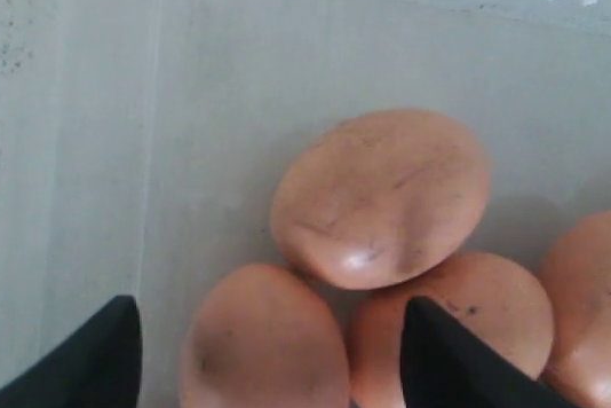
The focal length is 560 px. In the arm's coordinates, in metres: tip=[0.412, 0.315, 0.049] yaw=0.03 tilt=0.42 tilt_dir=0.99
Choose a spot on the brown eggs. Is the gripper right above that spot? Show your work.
Brown eggs: at (266, 375)
Going straight down, the gripper lands at: (272, 328)
Error right in the image: about -0.002 m
Error up in the image: about -0.009 m
Image right, in the arm's axes = (cos(yaw), sin(yaw)) = (cos(0.03), sin(0.03)) = (1.000, 0.030)
Image up, in the arm's axes = (-sin(yaw), cos(yaw)) = (-0.030, 1.000)
Move = error right * image right + error up * image up = -0.002 * (1.000, 0.030) + (-0.009) * (-0.030, 1.000) = (-0.002, -0.009) m
New position = tip + move = (0.412, 0.315) + (-0.002, -0.009) = (0.410, 0.306) m
Distance to move = sqrt((-0.002)^2 + (-0.009)^2) = 0.009 m
Lined up (within 0.02 m)? 0.009 < 0.02, so yes
